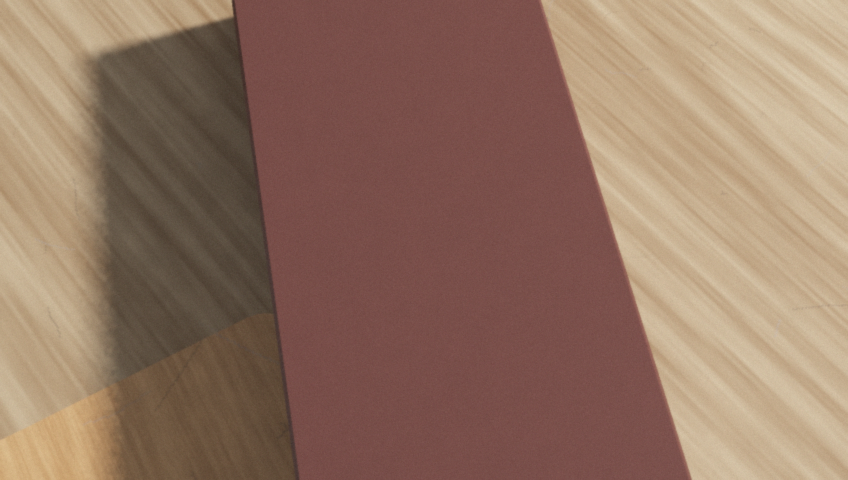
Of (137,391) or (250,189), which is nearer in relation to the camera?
(137,391)

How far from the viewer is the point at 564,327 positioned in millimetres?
224

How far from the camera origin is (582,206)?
0.780 feet

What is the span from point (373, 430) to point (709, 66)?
142 mm

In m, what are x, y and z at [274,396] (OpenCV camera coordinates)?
(-0.033, 0.034, 0.250)

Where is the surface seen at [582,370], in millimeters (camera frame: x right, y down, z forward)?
(30, 25, 219)

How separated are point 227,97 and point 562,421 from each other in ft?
0.426

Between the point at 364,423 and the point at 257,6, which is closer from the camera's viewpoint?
the point at 364,423

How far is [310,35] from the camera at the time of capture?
26.2cm

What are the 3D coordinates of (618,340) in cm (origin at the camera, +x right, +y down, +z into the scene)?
(3.8, 2.0, 22.2)

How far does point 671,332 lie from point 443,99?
0.073 meters

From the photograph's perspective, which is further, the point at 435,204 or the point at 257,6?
the point at 257,6

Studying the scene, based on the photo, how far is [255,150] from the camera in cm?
24.6

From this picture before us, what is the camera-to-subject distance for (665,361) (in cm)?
25.4

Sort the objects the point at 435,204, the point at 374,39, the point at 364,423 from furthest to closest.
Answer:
the point at 374,39 > the point at 435,204 > the point at 364,423

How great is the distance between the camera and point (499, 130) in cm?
24.8

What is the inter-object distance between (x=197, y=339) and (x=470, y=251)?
6.9 cm

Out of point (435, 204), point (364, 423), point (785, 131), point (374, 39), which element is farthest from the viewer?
point (785, 131)

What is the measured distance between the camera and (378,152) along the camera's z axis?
9.65 inches

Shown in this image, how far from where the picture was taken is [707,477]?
241 mm

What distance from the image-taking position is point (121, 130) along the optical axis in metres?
0.287

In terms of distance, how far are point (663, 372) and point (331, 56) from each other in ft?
0.336
